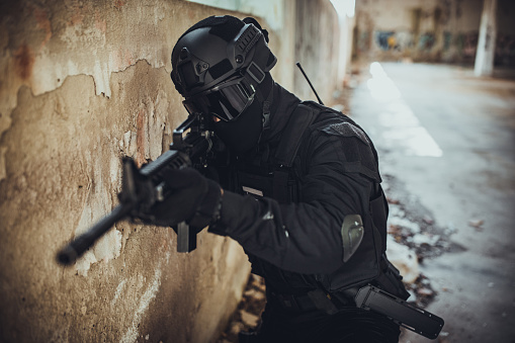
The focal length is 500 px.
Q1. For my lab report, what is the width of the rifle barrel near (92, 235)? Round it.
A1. approx. 2 cm

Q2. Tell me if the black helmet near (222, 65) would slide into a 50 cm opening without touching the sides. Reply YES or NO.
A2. YES

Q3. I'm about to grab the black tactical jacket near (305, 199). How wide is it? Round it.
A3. approx. 51 cm

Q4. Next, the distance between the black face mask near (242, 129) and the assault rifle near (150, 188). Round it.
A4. approx. 48 cm

